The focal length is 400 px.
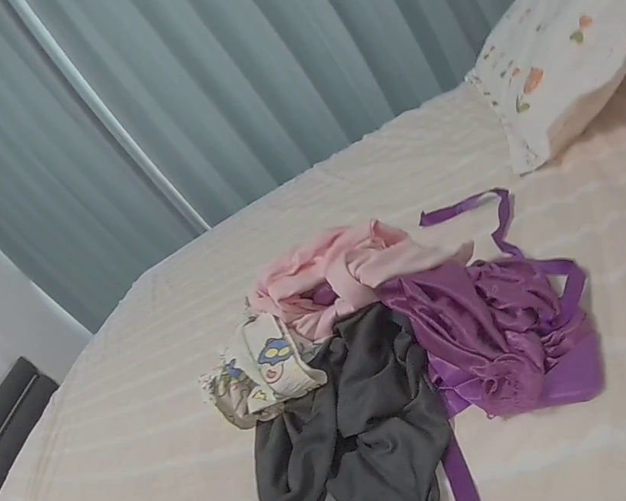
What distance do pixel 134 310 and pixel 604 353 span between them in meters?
1.471

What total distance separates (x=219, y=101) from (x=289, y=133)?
1.061 ft

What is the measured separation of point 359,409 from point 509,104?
58.3 cm

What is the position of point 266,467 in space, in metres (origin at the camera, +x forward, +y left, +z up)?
(0.351, 0.051, -0.205)

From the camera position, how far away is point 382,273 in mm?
358

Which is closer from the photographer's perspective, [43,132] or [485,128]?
[485,128]

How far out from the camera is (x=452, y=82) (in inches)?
55.09

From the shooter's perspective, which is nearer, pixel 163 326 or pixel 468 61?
pixel 163 326

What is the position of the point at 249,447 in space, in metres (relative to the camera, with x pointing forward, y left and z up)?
(0.439, 0.082, -0.229)

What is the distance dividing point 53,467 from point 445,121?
4.209 feet

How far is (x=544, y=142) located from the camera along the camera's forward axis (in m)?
0.501

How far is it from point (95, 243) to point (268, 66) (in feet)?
4.977

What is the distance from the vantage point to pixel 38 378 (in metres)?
2.410

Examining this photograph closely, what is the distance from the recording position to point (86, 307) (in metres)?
2.754

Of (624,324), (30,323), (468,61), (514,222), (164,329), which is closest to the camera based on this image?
(624,324)

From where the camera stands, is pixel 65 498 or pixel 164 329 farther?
pixel 164 329

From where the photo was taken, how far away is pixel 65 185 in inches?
83.20

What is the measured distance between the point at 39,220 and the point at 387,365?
2684 mm

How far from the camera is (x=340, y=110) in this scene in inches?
61.32

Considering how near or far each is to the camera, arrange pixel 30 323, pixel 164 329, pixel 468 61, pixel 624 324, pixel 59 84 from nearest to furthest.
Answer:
pixel 624 324, pixel 164 329, pixel 468 61, pixel 59 84, pixel 30 323

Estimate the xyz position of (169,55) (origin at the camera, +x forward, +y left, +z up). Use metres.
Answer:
(1.577, 0.597, 0.796)

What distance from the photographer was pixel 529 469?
0.727ft

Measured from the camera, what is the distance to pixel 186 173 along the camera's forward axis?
1.891 m
